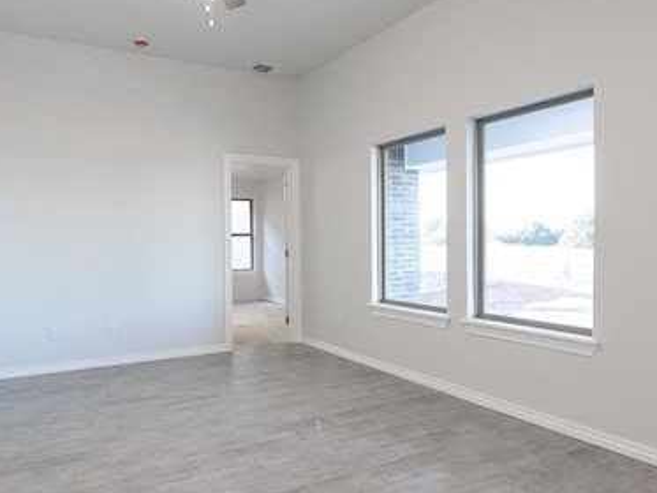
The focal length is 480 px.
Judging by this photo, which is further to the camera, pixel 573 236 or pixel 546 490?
pixel 573 236

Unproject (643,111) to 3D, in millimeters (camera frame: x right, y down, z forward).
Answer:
(1663, -722, 2847)

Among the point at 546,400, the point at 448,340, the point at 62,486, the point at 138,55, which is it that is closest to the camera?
the point at 62,486

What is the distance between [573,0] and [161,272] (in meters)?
4.03

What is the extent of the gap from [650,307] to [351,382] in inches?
85.7

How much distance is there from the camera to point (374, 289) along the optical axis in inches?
188

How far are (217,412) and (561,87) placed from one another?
310 cm

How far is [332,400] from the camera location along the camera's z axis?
367 centimetres

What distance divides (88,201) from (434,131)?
3233 millimetres

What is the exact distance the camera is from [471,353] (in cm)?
377

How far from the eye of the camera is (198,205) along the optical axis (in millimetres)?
5071

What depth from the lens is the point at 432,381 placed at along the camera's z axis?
4062 millimetres

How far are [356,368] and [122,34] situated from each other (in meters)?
3.76

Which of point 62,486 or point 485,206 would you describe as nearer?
point 62,486

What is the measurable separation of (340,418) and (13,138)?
3707 mm

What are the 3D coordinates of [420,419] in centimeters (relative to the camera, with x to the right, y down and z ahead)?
(59, 117, 333)

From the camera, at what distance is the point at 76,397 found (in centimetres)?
354

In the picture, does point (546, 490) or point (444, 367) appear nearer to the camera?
point (546, 490)

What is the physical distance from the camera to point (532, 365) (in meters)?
3.37

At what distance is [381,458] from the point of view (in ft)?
8.90

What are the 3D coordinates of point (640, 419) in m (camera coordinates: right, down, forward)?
(1.67, 0.95, 2.86)

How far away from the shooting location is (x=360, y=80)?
482cm

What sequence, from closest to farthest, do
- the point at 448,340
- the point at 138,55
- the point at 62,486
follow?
the point at 62,486 < the point at 448,340 < the point at 138,55
